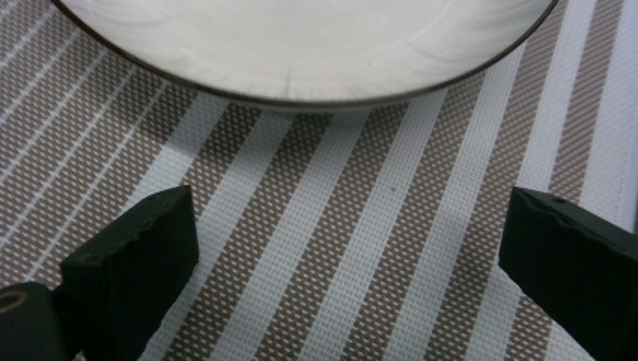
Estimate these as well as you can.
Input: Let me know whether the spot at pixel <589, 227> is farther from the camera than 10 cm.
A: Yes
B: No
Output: B: No
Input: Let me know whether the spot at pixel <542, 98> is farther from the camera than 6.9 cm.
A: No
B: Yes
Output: B: Yes
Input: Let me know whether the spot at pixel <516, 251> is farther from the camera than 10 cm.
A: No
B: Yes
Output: A: No
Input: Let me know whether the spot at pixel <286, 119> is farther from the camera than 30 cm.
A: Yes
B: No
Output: B: No
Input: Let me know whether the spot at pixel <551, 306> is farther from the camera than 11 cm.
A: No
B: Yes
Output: A: No
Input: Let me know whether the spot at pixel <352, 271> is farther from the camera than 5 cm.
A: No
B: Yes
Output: B: Yes
